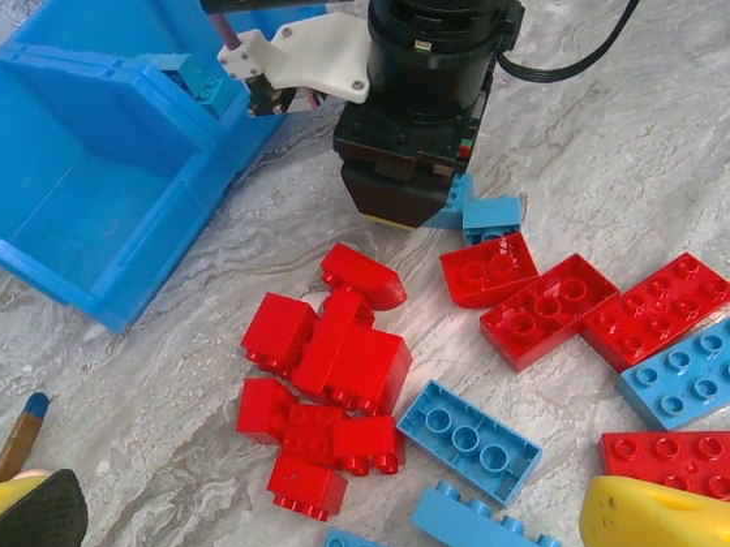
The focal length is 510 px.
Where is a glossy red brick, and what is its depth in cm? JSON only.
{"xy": [639, 324], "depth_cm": 25.2}
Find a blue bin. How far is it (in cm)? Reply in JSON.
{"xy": [71, 166], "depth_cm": 51.1}
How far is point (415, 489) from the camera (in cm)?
26.9
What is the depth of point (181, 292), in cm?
39.1
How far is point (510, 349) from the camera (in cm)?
27.4
